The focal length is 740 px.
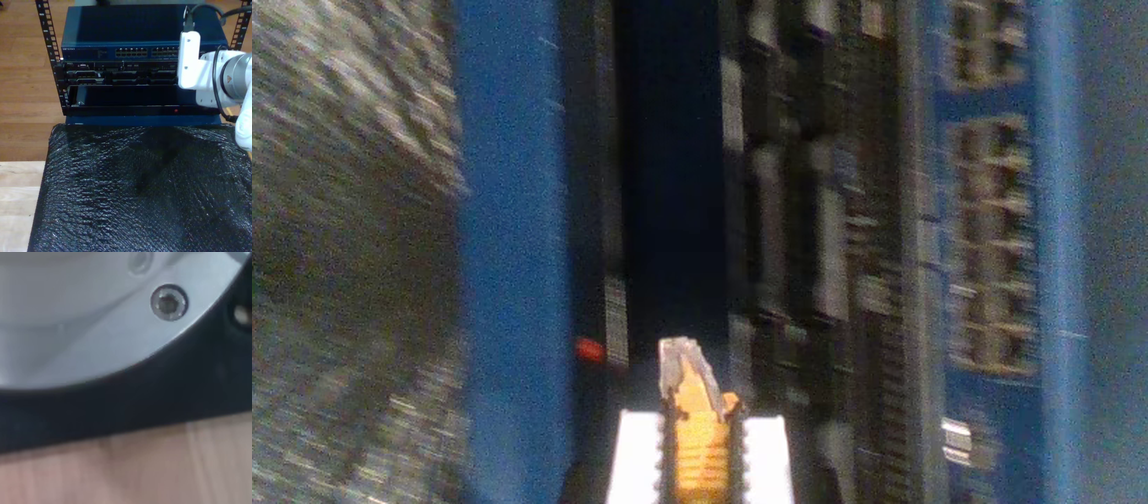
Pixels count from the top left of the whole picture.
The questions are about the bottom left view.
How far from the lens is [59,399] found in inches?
6.96

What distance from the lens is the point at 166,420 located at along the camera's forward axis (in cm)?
17.9

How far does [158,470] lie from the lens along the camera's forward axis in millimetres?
181

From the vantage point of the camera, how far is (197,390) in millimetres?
181

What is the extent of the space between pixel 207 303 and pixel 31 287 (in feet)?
0.139

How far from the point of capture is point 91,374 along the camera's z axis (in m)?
0.168

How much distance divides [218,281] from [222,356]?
0.019m

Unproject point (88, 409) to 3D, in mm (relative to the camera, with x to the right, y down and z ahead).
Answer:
(-9, 7, 177)

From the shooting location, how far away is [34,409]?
6.92 inches

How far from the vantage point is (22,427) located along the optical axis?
0.175m

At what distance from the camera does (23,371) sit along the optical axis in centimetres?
16.7

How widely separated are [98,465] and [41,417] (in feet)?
0.060

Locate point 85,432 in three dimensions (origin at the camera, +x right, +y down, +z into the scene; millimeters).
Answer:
(-10, 13, 176)

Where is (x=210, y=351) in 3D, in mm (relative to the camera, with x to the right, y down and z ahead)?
(20, -6, 183)

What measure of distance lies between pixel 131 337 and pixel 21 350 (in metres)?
0.025

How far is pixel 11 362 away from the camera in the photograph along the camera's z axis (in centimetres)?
16.6

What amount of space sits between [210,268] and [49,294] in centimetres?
4.0
